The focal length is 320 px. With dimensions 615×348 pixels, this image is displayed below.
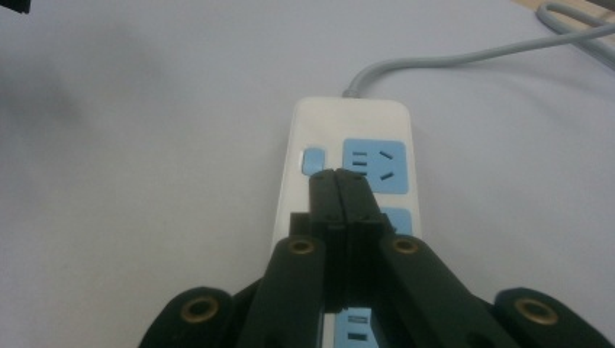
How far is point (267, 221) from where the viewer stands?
187 millimetres

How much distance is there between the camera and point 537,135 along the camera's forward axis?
0.707 ft

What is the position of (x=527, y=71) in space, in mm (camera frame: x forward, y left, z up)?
(249, -175, 81)

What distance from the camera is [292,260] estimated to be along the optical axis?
0.068 meters

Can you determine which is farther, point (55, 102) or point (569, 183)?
point (55, 102)

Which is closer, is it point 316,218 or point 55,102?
point 316,218

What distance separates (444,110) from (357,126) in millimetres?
85

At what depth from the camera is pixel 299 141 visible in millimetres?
182

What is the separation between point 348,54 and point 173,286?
0.705ft

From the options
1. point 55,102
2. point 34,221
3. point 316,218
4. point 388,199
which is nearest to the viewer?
point 316,218

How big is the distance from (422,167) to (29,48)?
1.125ft

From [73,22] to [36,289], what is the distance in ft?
0.826

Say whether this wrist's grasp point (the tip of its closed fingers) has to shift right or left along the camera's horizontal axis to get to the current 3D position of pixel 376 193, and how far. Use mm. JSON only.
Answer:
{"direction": "right", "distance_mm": 27}

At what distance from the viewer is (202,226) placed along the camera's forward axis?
0.185 meters

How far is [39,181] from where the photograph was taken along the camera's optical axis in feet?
0.668

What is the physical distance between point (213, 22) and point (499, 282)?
0.300 m

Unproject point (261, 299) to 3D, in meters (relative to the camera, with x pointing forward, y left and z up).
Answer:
(0.056, 0.008, -0.022)

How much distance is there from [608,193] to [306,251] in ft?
0.723

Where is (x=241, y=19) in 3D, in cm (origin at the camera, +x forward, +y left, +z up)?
(29.2, 6.1, 14.3)

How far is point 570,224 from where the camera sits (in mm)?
182

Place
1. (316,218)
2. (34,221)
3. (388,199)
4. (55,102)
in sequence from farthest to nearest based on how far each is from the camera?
1. (55,102)
2. (34,221)
3. (388,199)
4. (316,218)

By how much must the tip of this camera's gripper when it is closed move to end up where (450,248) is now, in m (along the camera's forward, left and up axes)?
(0.063, -0.071, -0.035)

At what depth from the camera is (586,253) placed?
173 mm

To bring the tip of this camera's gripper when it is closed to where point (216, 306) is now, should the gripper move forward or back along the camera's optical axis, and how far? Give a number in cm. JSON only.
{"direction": "back", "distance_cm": 5.5}

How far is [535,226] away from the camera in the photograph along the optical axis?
0.182m

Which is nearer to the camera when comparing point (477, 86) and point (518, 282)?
point (518, 282)

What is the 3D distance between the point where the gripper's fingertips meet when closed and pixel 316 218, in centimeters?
3.0
